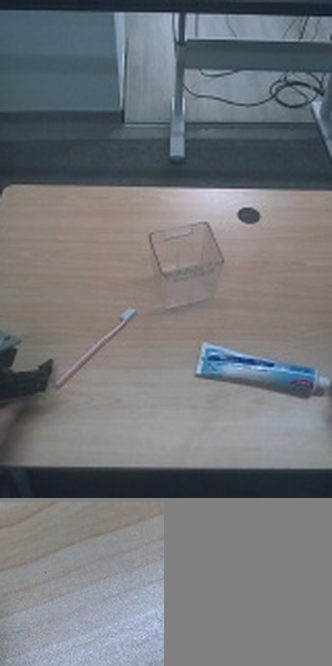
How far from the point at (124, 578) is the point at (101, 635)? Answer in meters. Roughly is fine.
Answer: 0.02
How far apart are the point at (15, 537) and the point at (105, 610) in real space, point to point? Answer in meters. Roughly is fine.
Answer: 0.04
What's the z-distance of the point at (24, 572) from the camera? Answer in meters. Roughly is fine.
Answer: 0.12
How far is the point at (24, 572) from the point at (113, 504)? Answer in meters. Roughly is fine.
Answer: 0.04
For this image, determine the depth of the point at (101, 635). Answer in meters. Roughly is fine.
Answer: 0.11
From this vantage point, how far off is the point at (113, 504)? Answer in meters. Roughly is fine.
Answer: 0.13
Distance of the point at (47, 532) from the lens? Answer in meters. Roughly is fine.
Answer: 0.12
